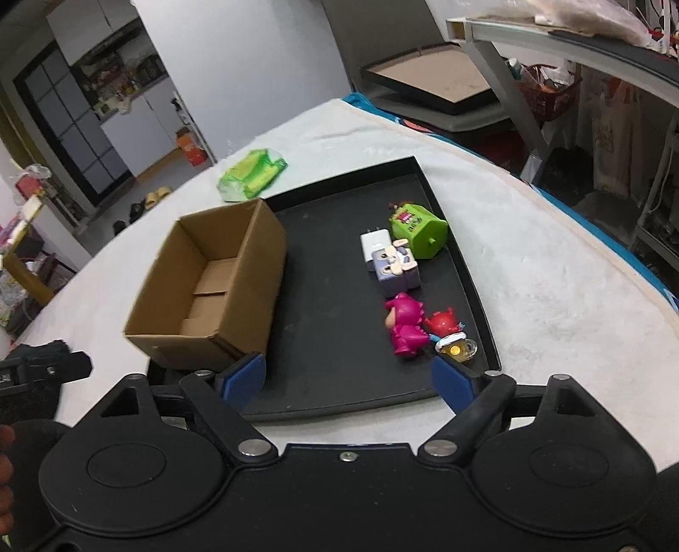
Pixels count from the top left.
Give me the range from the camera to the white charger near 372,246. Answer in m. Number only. 0.384
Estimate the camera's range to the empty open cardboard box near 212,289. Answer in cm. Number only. 43.1
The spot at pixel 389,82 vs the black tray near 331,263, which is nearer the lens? black tray near 331,263
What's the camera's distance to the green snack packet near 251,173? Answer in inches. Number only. 24.1
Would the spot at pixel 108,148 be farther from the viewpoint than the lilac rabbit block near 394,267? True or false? True
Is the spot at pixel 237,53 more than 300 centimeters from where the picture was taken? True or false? False
